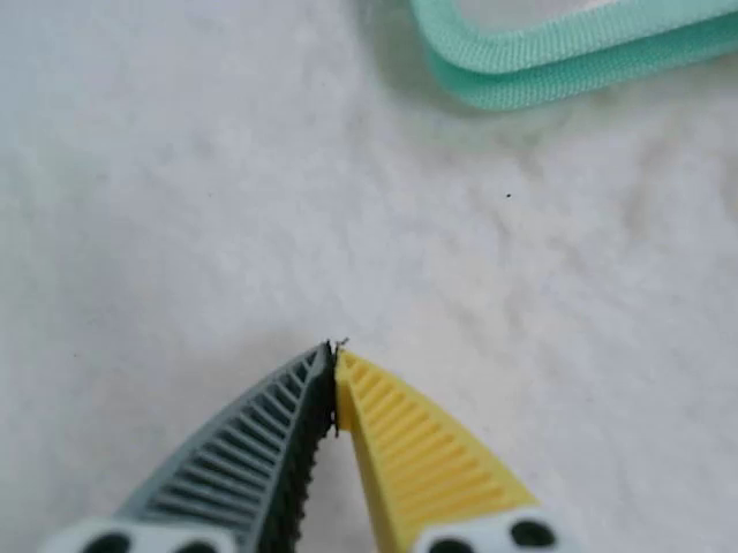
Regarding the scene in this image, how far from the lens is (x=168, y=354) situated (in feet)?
0.51

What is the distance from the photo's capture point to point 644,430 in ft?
0.43

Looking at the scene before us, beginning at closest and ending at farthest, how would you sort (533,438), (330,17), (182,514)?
(182,514)
(533,438)
(330,17)

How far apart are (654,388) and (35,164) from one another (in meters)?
0.20

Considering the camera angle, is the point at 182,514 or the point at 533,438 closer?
the point at 182,514

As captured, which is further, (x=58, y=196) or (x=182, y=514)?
(x=58, y=196)

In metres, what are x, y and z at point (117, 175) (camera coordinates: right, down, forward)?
(-0.082, -0.033, 0.169)

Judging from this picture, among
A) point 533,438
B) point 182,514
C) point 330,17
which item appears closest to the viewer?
point 182,514

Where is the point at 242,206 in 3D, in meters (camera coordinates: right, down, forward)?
(-0.039, -0.021, 0.160)

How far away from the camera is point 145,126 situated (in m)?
0.17

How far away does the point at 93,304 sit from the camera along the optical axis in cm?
16.3

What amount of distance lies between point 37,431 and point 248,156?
0.10 meters

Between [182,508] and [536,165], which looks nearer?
[182,508]

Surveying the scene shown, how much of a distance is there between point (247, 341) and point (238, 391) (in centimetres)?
1.4

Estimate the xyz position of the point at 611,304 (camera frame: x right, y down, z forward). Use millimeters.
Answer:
(64, 7, 138)

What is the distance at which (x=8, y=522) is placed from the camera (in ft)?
0.50

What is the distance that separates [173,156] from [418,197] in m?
0.08

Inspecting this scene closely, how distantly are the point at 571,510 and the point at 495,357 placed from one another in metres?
0.04

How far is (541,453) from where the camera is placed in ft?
0.43

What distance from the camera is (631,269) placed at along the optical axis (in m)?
0.14

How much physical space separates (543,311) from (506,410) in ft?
0.09

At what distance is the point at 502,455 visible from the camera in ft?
0.44

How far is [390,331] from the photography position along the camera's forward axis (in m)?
0.15
